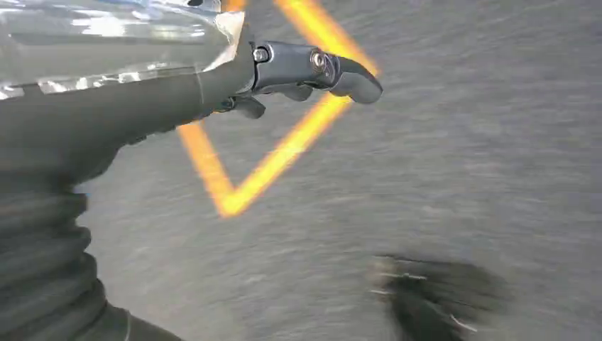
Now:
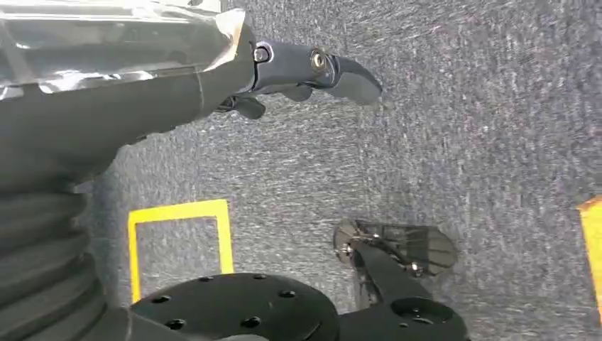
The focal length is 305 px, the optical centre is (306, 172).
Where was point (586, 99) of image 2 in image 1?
out of view
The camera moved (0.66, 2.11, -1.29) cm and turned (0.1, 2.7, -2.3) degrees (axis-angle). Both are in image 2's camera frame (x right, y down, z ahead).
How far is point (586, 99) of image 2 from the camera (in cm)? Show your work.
Same point in image 1: out of view, so can't triangulate
Estimated depth: about 37.7 cm
